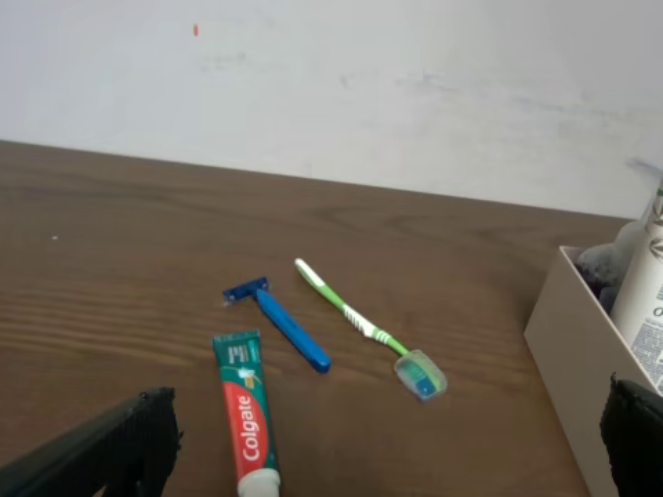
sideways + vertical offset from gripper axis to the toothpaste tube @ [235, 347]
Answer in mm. left: 104 / down: 130
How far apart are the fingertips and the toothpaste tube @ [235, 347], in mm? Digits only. 249
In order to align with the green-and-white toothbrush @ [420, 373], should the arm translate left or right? right
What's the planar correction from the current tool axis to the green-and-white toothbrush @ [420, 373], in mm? right: 27 / down: 147
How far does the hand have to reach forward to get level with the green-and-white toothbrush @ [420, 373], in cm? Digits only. 17.7
